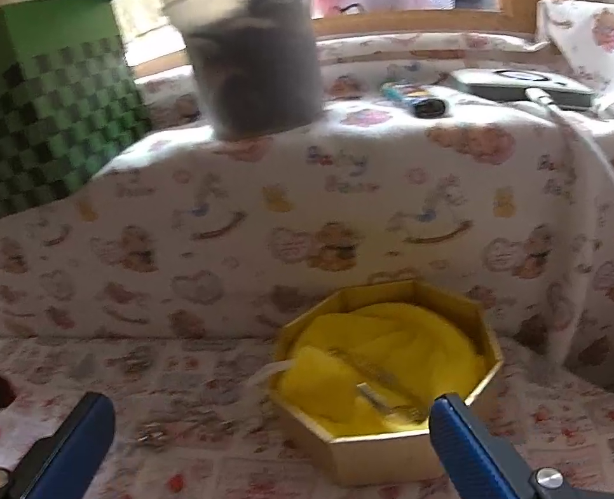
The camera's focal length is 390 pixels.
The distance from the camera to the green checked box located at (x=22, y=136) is 7.1 inches.
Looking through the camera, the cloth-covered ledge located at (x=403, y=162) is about 7.7 inches away.
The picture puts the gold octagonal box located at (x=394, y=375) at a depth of 8.3 inches.
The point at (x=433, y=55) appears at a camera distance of 10.4 inches.
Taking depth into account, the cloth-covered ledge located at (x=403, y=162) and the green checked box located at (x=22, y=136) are 8.6 inches apart.
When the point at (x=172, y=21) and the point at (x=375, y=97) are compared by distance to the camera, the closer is the point at (x=172, y=21).
